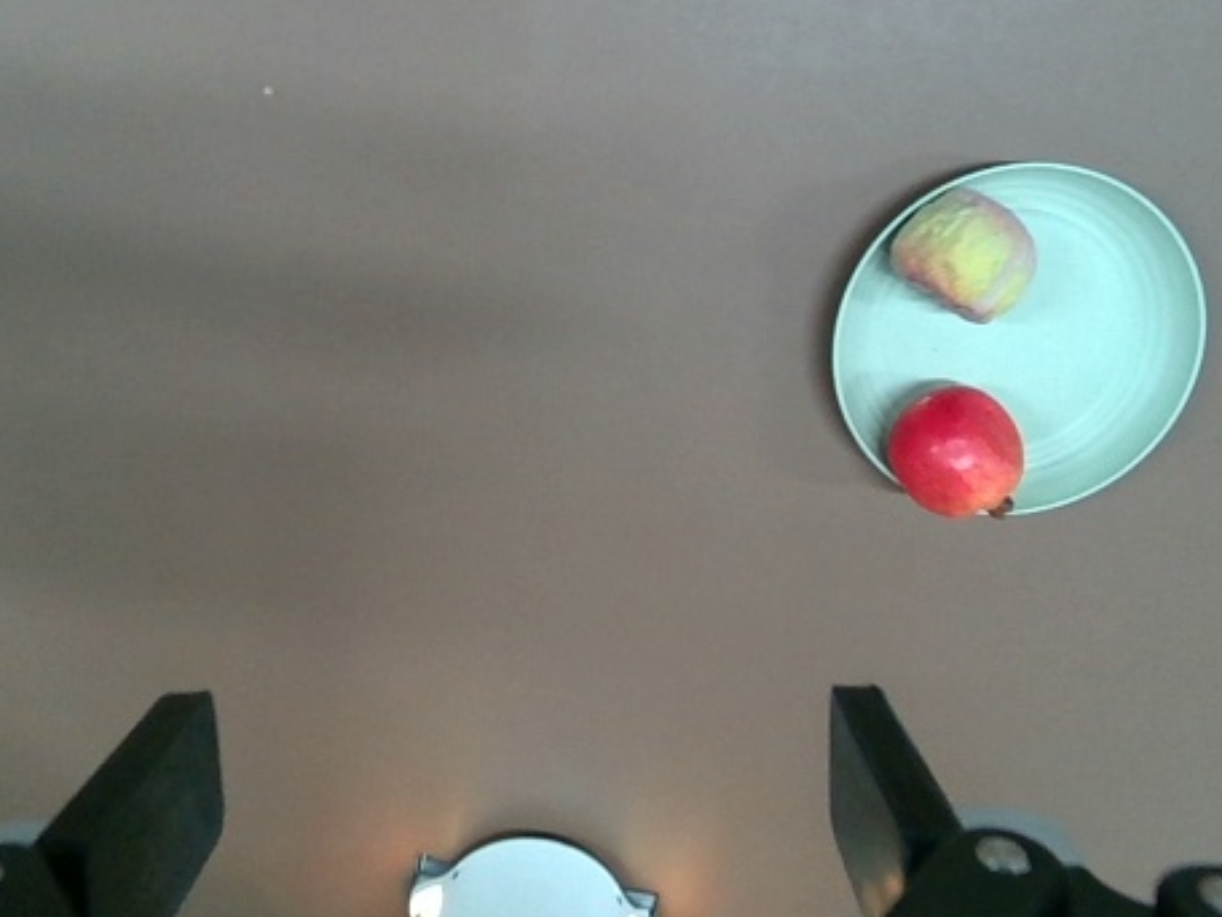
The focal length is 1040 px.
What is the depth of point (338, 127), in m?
0.63
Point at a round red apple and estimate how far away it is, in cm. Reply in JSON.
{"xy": [952, 446], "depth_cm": 60.8}
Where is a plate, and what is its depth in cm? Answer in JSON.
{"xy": [1089, 363], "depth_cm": 65.0}
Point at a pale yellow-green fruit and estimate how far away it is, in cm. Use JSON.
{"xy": [966, 250], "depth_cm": 56.1}
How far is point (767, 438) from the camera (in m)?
0.68
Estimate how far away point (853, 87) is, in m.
0.61
